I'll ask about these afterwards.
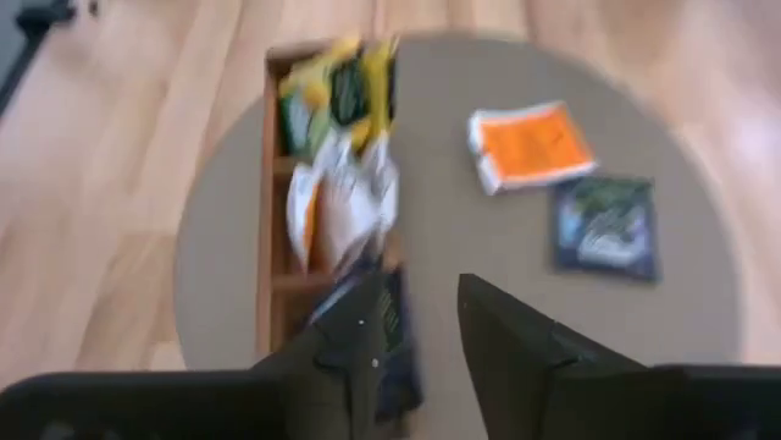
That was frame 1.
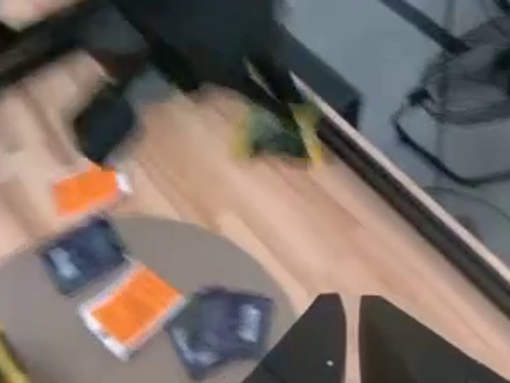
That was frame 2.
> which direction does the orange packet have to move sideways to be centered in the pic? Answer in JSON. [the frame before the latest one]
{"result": "left"}
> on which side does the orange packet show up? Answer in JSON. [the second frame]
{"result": "left"}
